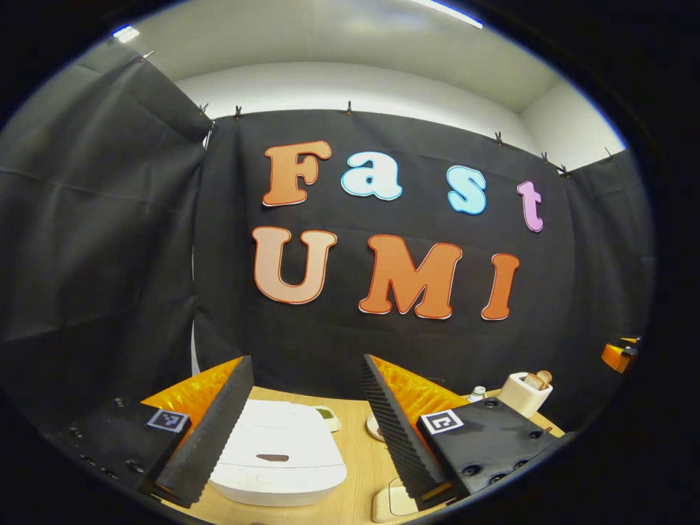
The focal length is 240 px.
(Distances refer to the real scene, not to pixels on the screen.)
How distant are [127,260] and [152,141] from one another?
0.49 metres

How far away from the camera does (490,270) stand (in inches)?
32.50

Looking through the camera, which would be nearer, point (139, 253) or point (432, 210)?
point (139, 253)

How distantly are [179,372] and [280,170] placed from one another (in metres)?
1.11

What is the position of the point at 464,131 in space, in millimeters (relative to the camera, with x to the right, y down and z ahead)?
(593, -701, 862)

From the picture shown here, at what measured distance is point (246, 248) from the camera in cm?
89.3

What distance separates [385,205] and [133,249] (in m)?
0.89

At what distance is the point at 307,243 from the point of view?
846 millimetres

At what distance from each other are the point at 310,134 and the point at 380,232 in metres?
0.58

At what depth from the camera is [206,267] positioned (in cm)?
86.1

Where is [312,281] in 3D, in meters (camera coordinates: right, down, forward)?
(-0.137, 0.078, 0.844)

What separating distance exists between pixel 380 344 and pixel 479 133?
1.27 meters

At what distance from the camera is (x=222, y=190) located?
2.868ft

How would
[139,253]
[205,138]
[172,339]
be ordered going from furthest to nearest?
[205,138] > [172,339] > [139,253]

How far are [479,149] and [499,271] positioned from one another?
0.63 meters

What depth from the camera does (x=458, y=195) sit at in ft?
2.76

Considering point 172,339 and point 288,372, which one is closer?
point 172,339

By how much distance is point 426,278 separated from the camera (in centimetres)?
82.4

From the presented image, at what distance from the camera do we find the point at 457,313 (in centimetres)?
82.3

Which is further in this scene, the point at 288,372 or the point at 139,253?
the point at 288,372

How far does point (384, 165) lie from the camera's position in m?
0.85

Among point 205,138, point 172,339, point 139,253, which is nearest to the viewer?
point 139,253

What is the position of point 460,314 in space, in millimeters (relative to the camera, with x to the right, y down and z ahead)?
(440, 224, 823)
